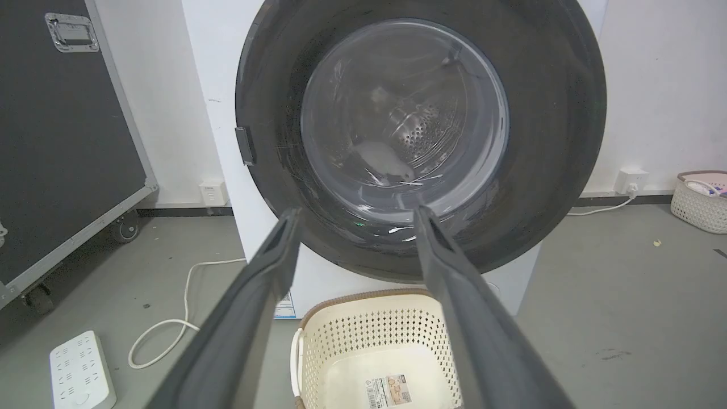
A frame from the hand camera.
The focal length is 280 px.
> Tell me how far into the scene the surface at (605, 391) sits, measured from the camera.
Its depth is about 51.1 cm.
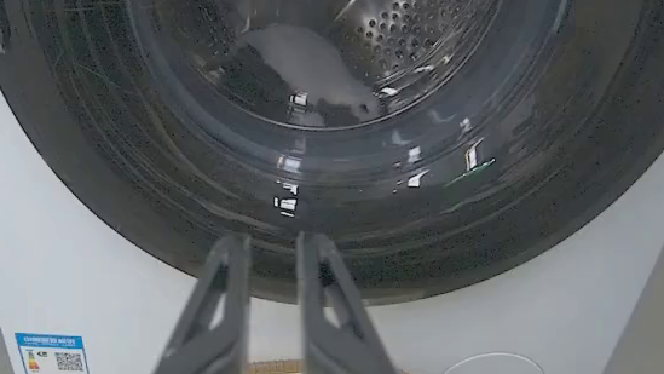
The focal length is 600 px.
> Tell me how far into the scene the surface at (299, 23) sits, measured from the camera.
Its depth is about 46.9 cm.
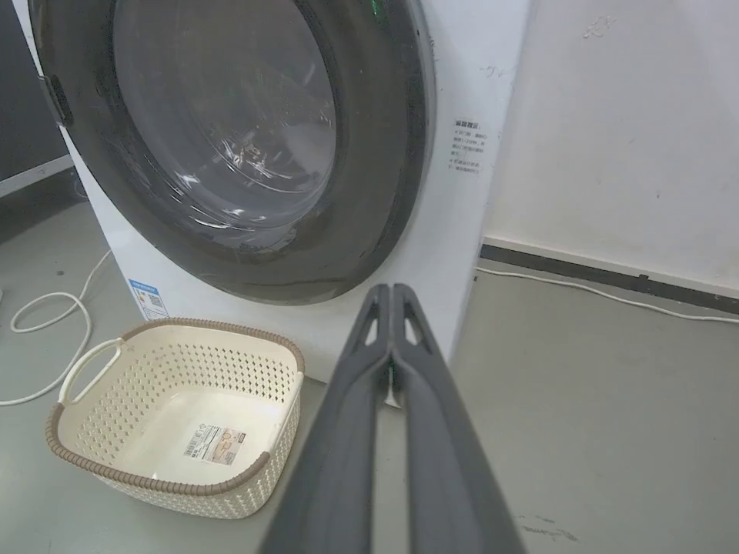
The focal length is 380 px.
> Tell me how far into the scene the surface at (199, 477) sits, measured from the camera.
Its depth is about 55.6 cm.
